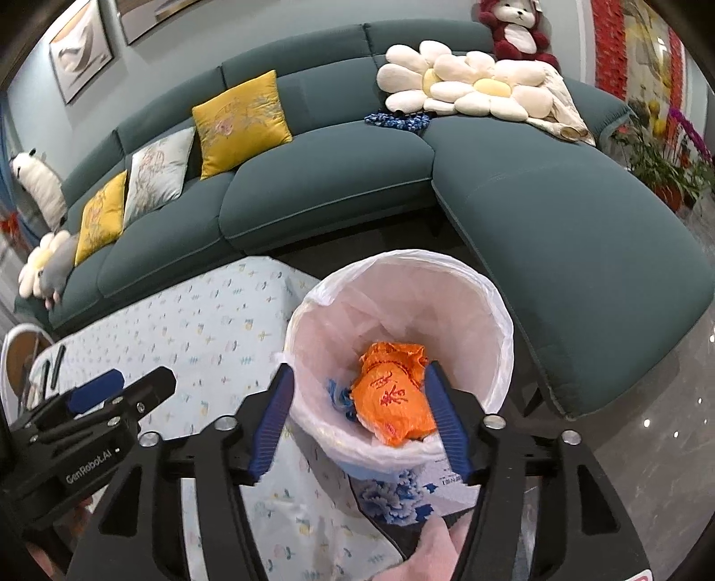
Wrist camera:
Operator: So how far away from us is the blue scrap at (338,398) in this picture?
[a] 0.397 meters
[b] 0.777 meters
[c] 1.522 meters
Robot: a
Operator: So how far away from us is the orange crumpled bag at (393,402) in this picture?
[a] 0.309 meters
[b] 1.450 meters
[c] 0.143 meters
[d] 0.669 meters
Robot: a
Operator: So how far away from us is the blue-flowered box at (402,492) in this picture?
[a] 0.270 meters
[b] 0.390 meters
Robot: b
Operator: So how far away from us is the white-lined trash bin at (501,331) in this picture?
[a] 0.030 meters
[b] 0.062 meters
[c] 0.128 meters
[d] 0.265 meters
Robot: d
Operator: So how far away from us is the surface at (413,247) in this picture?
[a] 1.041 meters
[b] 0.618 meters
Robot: a
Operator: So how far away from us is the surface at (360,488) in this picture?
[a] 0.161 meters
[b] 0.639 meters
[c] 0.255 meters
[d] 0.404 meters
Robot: d
